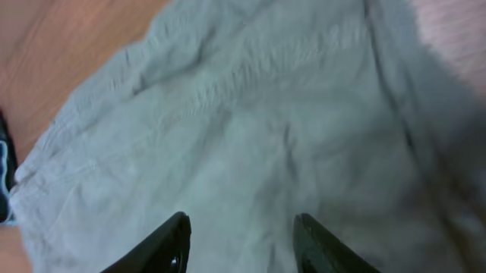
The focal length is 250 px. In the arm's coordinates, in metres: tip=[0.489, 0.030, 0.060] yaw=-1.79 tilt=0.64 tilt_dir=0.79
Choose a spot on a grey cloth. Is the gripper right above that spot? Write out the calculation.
Grey cloth: pixel (279, 111)
Going straight down, the gripper lands at: (299, 183)
Offset right in the picture ≈ -0.015 m
Offset up in the picture ≈ 0.044 m
Picture right, in the arm's axes = (cos(yaw), sin(yaw)) = (cos(-1.79), sin(-1.79)) = (-0.217, -0.976)
Picture up, in the arm's axes = (-sin(yaw), cos(yaw)) = (0.976, -0.217)
Move = offset right × picture right + offset up × picture up = -0.015 × (-0.217, -0.976) + 0.044 × (0.976, -0.217) = (0.046, 0.005) m
Goal = tip + move = (0.489, 0.030) + (0.046, 0.005) = (0.535, 0.035) m
Distance to move = √(0.046² + 0.005²) = 0.046 m
Lined up (within 0.02 m)? 0.046 ≥ 0.02, so no
